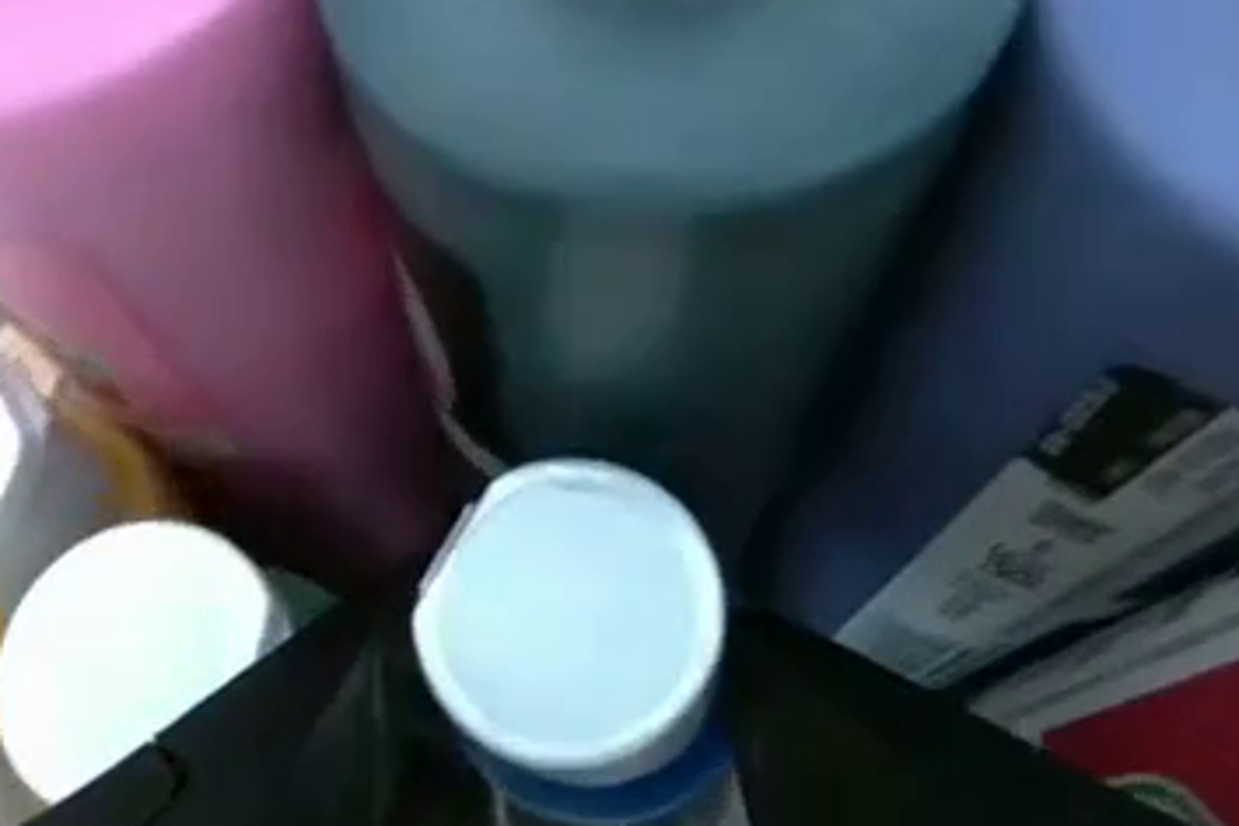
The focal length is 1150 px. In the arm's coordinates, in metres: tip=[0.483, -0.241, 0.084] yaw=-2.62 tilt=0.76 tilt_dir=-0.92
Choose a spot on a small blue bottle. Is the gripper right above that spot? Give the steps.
Small blue bottle: at (565, 635)
Where the gripper would land: (567, 650)
Offset right in the image ≈ 0.000 m
Offset up in the image ≈ -0.004 m
Image right, in the arm's axes = (cos(yaw), sin(yaw)) = (cos(-2.62), sin(-2.62)) = (-0.867, -0.498)
Image up, in the arm's axes = (-sin(yaw), cos(yaw)) = (0.498, -0.867)
Move = offset right * image right + offset up * image up = 0.000 * (-0.867, -0.498) + (-0.004) * (0.498, -0.867) = (-0.002, 0.003) m
Goal = tip + move = (0.483, -0.241) + (-0.002, 0.003) = (0.481, -0.238) m
Length of the move = sqrt((-0.002)^2 + 0.003^2) = 0.004 m
Lined up (within 0.02 m)? 0.004 < 0.02, so yes
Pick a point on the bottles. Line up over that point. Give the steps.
Bottles: at (663, 141)
Where the gripper would land: (567, 650)
Offset right in the image ≈ 0.009 m
Offset up in the image ≈ 0.021 m
Image right, in the arm's axes = (cos(yaw), sin(yaw)) = (cos(-2.62), sin(-2.62)) = (-0.867, -0.498)
Image up, in the arm's axes = (-sin(yaw), cos(yaw)) = (0.498, -0.867)
Move = offset right * image right + offset up * image up = 0.009 * (-0.867, -0.498) + 0.021 * (0.498, -0.867) = (0.003, -0.023) m
Goal = tip + move = (0.483, -0.241) + (0.003, -0.023) = (0.486, -0.264) m
Length of the move = sqrt(0.003^2 + (-0.023)^2) = 0.023 m
Lined up before the move (within 0.02 m)? 0.023 >= 0.02, so no
